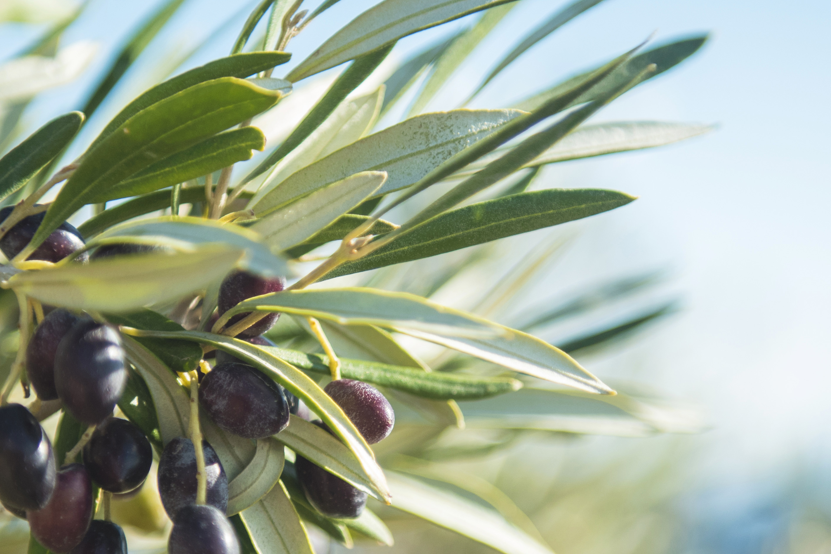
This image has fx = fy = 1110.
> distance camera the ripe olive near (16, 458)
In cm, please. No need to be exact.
Roughly 18 cm.
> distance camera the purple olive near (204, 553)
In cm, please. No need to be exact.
Roughly 18 cm.
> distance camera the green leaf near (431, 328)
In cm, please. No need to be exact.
Roughly 17 cm.
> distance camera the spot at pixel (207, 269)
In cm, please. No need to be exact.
Roughly 15 cm.
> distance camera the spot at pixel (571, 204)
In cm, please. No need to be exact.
Roughly 20 cm.
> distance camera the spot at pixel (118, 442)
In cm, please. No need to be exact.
Roughly 20 cm.
